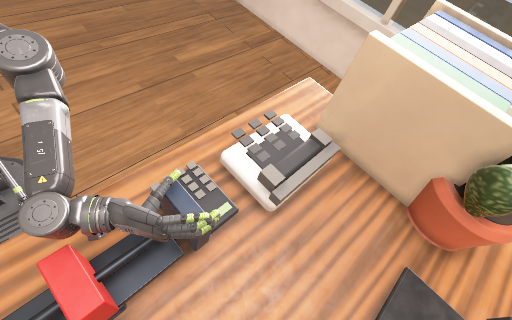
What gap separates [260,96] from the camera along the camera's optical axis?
2.10 metres

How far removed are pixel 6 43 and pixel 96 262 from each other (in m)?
0.43

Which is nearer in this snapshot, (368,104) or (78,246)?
(78,246)

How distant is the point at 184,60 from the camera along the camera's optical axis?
2157 millimetres

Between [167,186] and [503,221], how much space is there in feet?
2.61

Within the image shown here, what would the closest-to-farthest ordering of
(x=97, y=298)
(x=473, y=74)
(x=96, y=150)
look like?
(x=97, y=298), (x=473, y=74), (x=96, y=150)

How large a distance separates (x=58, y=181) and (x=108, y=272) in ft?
0.60

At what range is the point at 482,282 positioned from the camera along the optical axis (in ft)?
2.43

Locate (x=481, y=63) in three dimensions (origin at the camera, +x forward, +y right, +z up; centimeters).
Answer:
(74.8, 63.6, 27.2)

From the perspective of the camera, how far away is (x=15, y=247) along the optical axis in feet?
1.81

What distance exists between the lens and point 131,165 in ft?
5.01

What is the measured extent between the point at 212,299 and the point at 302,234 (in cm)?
27.5

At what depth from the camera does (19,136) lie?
1.48 metres

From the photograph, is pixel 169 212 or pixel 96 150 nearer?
pixel 169 212

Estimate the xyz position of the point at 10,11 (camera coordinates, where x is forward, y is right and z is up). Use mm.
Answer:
(2048, -1894, 1146)

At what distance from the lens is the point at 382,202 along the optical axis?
32.47 inches

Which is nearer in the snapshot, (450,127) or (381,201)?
(450,127)

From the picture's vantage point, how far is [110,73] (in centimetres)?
190.2

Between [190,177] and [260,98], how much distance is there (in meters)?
1.50

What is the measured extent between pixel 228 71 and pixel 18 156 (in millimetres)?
1484

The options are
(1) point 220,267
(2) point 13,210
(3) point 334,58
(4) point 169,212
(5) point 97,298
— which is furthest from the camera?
(3) point 334,58

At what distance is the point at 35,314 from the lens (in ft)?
1.40

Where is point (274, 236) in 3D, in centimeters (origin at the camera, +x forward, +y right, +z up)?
(68.7, 4.8, -19.8)
